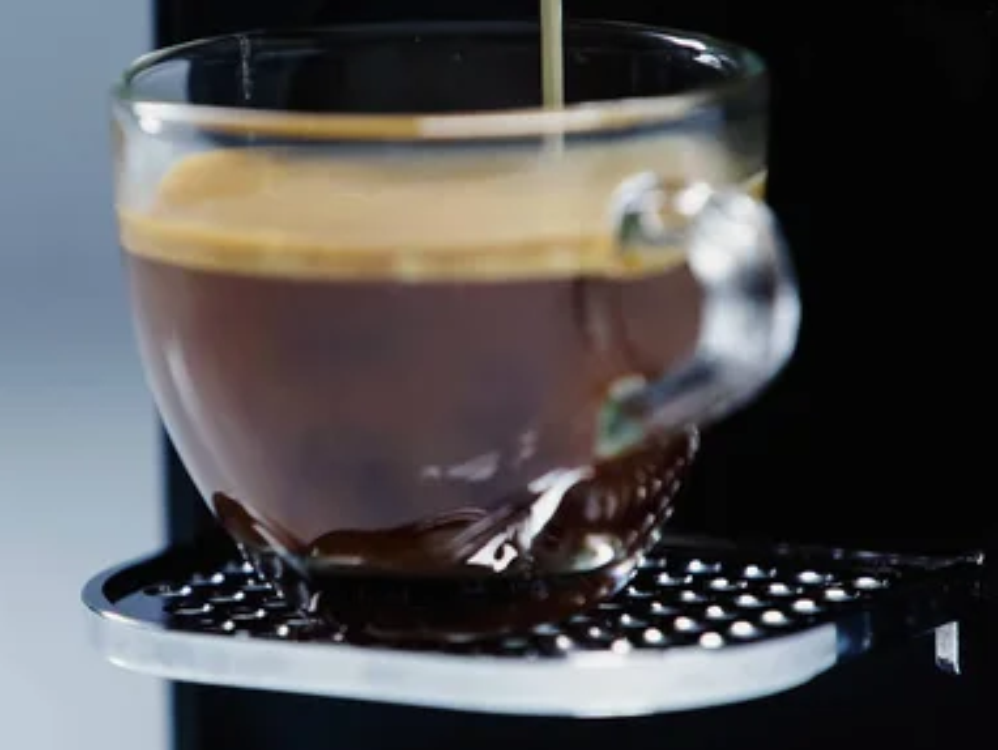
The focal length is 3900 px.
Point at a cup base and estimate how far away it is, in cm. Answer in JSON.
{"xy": [442, 599], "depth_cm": 47.7}
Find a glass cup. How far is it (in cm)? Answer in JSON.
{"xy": [450, 304], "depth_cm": 46.0}
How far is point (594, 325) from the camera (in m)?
0.46
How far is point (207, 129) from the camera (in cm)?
47.2
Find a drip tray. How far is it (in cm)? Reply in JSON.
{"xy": [547, 665], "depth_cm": 45.8}
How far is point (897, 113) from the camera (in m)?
0.51
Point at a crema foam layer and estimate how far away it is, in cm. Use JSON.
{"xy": [416, 212], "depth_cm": 45.9}
